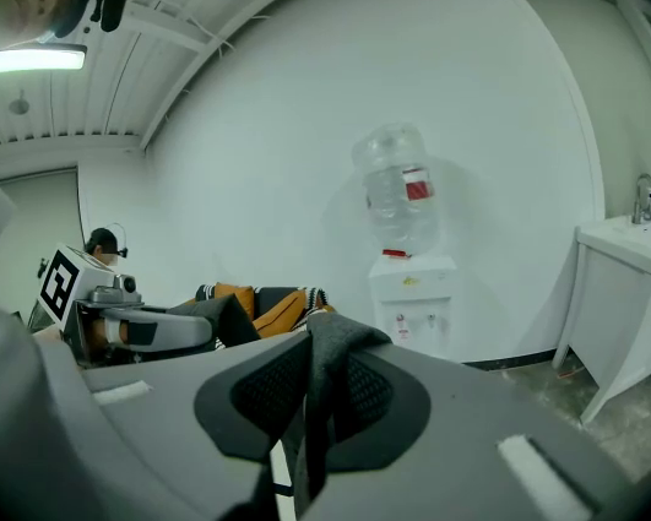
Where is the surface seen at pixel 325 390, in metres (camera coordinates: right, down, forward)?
(0.000, 0.066, 0.085)

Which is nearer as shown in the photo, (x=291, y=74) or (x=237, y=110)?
(x=291, y=74)

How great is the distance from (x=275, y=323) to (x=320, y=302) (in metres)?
0.38

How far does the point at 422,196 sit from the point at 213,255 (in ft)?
5.75

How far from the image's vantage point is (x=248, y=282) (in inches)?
57.96

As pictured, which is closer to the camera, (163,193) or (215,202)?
(215,202)

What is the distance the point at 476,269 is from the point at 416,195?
1.764ft

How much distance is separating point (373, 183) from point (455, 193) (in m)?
0.42

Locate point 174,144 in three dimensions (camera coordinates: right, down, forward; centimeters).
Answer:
(-173.9, -130.4, 151.3)

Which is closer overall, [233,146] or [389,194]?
[389,194]

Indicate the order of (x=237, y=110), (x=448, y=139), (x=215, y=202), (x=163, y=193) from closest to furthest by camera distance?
1. (x=448, y=139)
2. (x=237, y=110)
3. (x=215, y=202)
4. (x=163, y=193)

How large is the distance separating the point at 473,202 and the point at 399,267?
490 mm

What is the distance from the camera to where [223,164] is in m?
1.24

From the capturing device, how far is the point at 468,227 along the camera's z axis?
2.336ft

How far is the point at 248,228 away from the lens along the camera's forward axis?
1.30m

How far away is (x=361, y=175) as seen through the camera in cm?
65.6

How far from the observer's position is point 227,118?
3.617 feet

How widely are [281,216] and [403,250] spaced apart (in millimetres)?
798

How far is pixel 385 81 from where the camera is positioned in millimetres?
644

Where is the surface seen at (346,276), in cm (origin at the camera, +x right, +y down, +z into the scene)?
(12.0, 9.3, 106.4)

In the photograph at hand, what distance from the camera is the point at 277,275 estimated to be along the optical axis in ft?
4.26

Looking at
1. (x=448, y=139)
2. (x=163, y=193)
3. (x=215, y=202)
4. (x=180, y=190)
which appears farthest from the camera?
(x=163, y=193)

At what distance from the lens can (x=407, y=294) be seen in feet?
1.99
